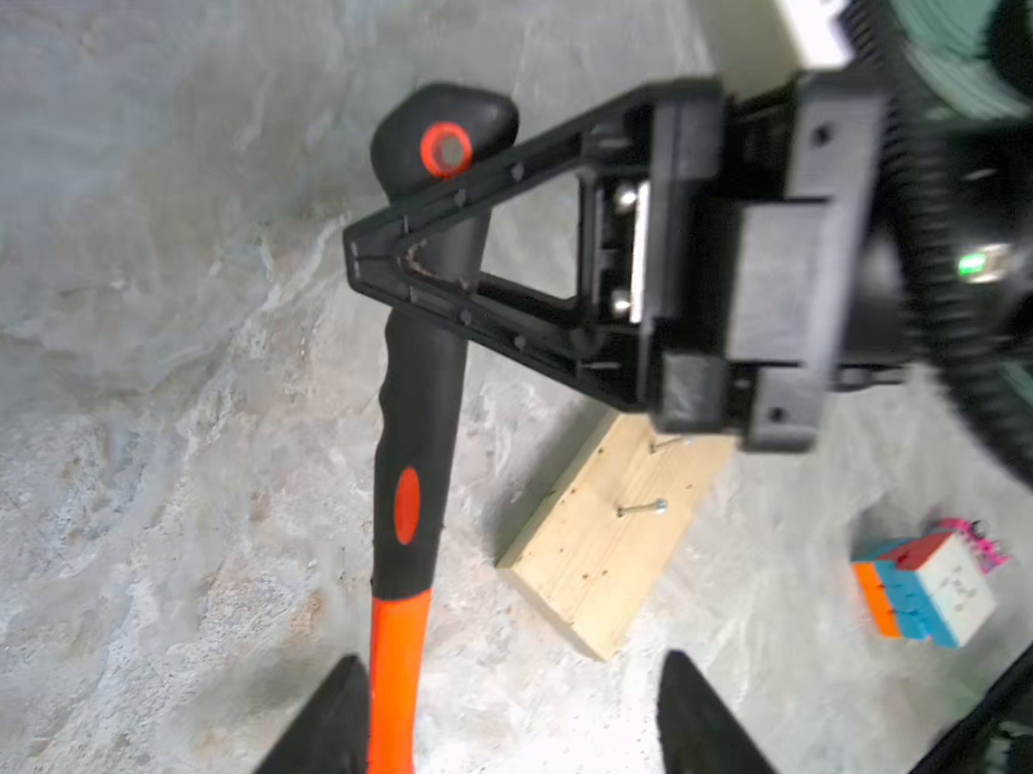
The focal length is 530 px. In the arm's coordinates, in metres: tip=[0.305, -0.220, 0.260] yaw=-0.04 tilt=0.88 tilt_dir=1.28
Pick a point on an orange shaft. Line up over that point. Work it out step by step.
Orange shaft: pixel (393, 674)
Where the gripper would land: (392, 619)
Error right in the image ~ -0.012 m
Error up in the image ~ -0.010 m
Image right, in the arm's axes = (cos(yaw), sin(yaw)) = (cos(-0.04), sin(-0.04)) = (0.999, -0.040)
Image up, in the arm's axes = (-sin(yaw), cos(yaw)) = (0.040, 0.999)
Move = error right * image right + error up * image up = -0.012 * (0.999, -0.040) + (-0.010) * (0.040, 0.999) = (-0.012, -0.010) m
New position = tip + move = (0.305, -0.220) + (-0.012, -0.010) = (0.293, -0.230) m
Distance to move = sqrt((-0.012)**2 + (-0.010)**2) = 0.016 m
Lined up to begin with (within 0.02 m)? 0.016 < 0.02, so yes
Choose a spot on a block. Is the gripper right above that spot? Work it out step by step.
Block: pixel (600, 544)
Where the gripper would land: (392, 619)
Error right in the image ~ 0.119 m
Error up in the image ~ 0.039 m
Image right, in the arm's axes = (cos(yaw), sin(yaw)) = (cos(-0.04), sin(-0.04)) = (0.999, -0.040)
Image up, in the arm's axes = (-sin(yaw), cos(yaw)) = (0.040, 0.999)
Move = error right * image right + error up * image up = 0.119 * (0.999, -0.040) + 0.039 * (0.040, 0.999) = (0.120, 0.034) m
New position = tip + move = (0.305, -0.220) + (0.120, 0.034) = (0.425, -0.186) m
Distance to move = sqrt(0.120**2 + 0.034**2) = 0.125 m
Lined up (within 0.02 m)? 0.125 >= 0.02, so no
